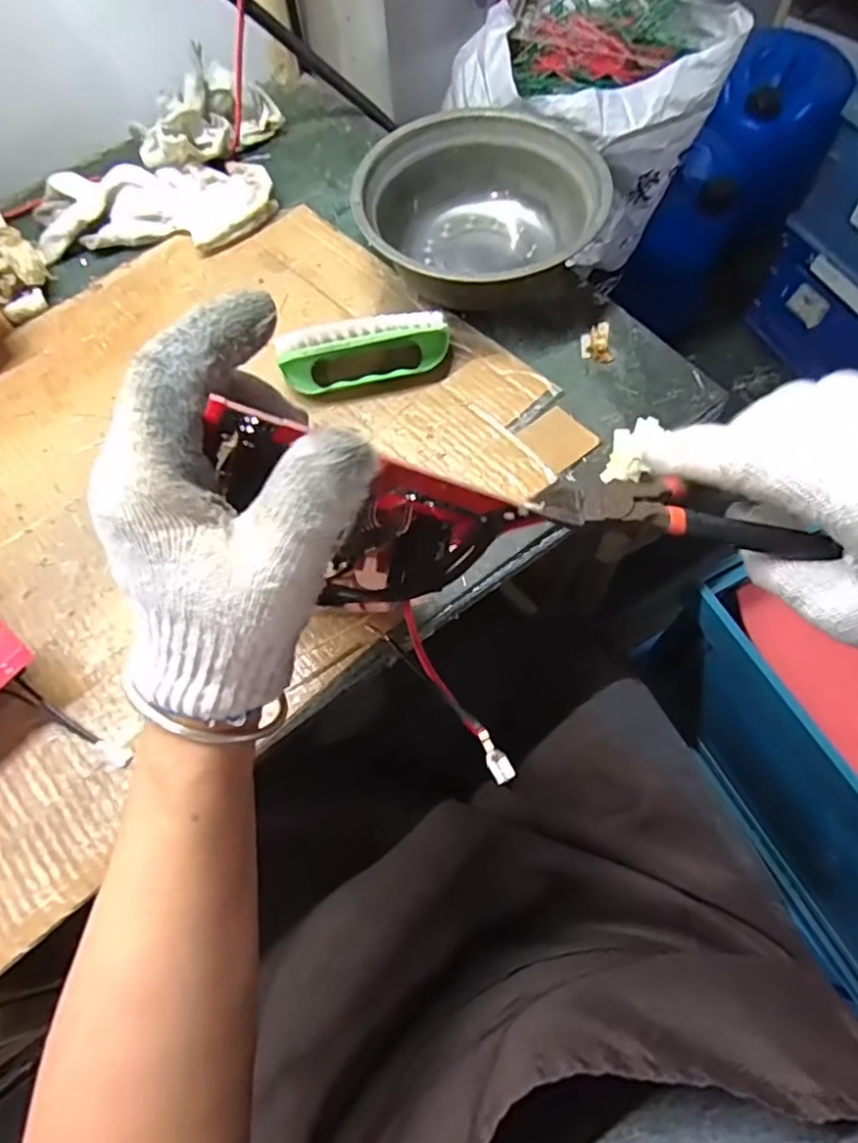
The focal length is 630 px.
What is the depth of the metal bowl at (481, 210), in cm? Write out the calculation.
Edge pixels: (349, 199), (612, 199)
Real size parallel to the image plane ≈ 21.3 cm
Size in pixels = 612 − 349 = 263 px
Distance from the camera = focal length × real size ÷ size in pixels = 630 × 21.3 ÷ 263 = 51.0 cm
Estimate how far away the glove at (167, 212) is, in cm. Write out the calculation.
Edge pixels: (36, 218), (276, 200)
Real size parallel to the image plane ≈ 21.3 cm
Size in pixels = √((276 − 36)² + (218 − 200)²) = 241 px
Distance from the camera = focal length × real size ÷ size in pixels = 630 × 21.3 ÷ 241 = 55.7 cm
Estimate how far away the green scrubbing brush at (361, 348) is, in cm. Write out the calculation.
Edge pixels: (278, 368), (450, 336)
Real size parallel to the image plane ≈ 12.8 cm
Size in pixels = √((450 − 278)² + (368 − 336)²) = 175 px
Distance from the camera = focal length × real size ÷ size in pixels = 630 × 12.8 ÷ 175 = 46.1 cm
